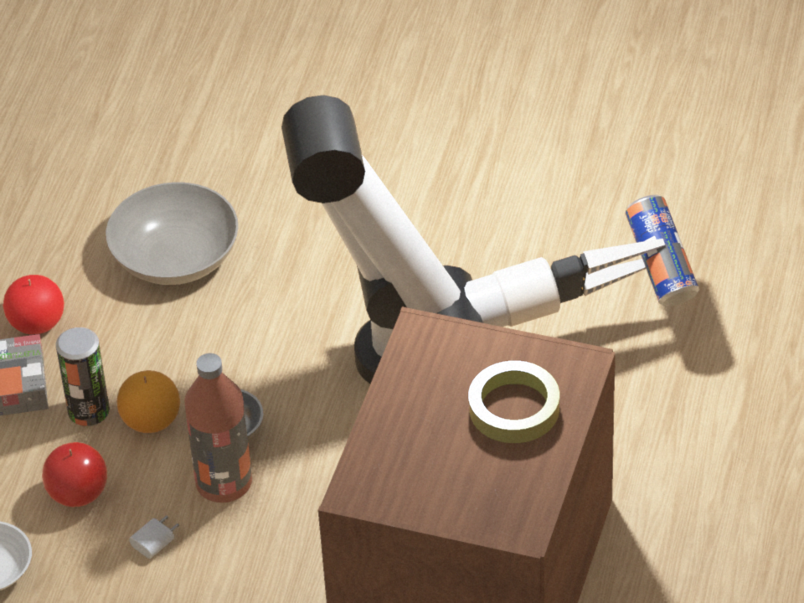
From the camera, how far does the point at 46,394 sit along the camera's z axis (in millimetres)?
3913

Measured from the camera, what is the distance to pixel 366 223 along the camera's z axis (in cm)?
369.3

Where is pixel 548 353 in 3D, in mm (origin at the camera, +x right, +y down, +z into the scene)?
(170, 60, 3585)

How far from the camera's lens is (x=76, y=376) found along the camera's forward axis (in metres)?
3.817

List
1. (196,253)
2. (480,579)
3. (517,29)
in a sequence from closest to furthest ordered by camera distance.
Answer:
1. (480,579)
2. (196,253)
3. (517,29)

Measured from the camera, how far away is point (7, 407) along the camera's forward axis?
389.9cm

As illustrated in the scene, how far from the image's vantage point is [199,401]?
368.3 centimetres

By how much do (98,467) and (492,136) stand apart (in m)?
0.789

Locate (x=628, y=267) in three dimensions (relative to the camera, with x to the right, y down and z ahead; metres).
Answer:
(0.284, -0.043, 3.898)

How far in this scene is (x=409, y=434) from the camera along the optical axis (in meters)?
3.510

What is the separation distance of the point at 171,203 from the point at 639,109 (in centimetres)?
65.7

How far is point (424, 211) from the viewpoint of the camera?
13.535 ft

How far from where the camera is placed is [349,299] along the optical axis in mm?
4022

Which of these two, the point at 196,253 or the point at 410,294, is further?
the point at 196,253

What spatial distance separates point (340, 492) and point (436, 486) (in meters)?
0.107

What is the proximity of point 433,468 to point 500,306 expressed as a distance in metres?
0.402

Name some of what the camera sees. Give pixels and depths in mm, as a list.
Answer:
- bottle (218, 433): 3704 mm
- bowl (172, 232): 4110 mm

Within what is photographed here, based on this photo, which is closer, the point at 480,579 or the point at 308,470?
the point at 480,579
